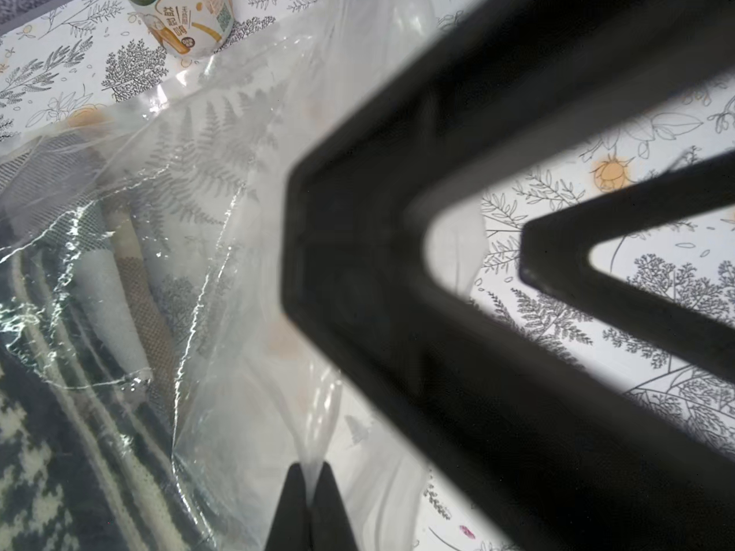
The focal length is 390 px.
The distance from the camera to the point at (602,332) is 24 centimetres.
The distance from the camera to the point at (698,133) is 26 centimetres.
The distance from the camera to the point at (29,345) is 15 centimetres.
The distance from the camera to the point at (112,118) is 28 centimetres.
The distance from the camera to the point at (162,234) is 26 centimetres.
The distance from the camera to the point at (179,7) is 23 centimetres.
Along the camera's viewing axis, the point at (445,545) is 22 centimetres out.
